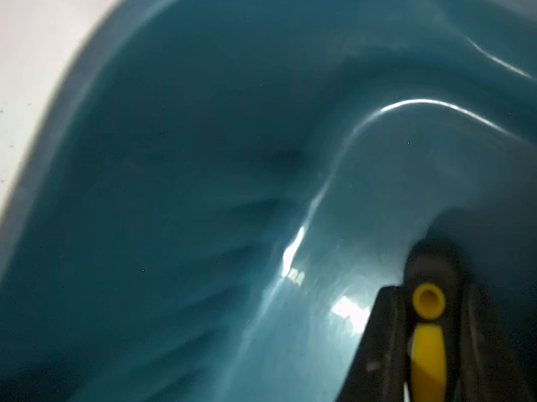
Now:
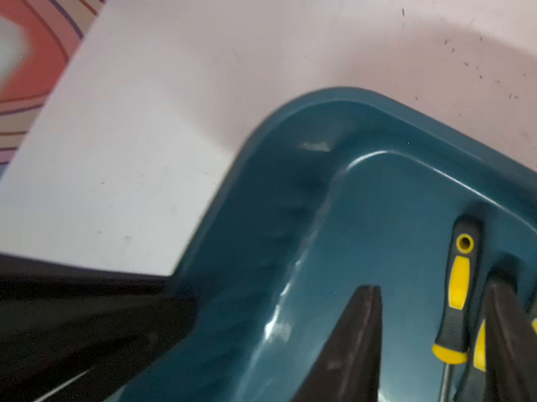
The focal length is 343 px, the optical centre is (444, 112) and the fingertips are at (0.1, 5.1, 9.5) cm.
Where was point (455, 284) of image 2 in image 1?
out of view
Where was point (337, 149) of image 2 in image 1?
[330, 93]
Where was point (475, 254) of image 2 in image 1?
out of view
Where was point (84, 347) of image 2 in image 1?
out of view
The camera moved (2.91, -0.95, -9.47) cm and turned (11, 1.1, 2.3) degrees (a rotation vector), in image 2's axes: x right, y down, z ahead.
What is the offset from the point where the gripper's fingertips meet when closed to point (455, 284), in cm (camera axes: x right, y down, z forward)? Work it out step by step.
In image 1: out of view, so can't triangulate
Depth by eye ≈ 17.0 cm
Right of the camera ≈ 0.5 cm
Down from the camera ≈ 8.0 cm
From the fingertips = (right, down, depth) - fingertips = (0.5, 8.0, 17.0) - (0.1, 5.1, 9.5) = (0.4, 2.9, 7.5) cm
Is that point where the fingertips would close? no
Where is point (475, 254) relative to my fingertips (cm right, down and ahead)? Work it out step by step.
In image 1: out of view, so can't triangulate
Depth by eye ≈ 17.4 cm
Right of the camera ≈ 1.6 cm
Down from the camera ≈ 6.7 cm
From the fingertips = (right, down, depth) - fingertips = (1.6, 6.7, 17.4) - (0.1, 5.1, 9.5) = (1.5, 1.6, 7.9) cm
Is that point where the fingertips would close? no
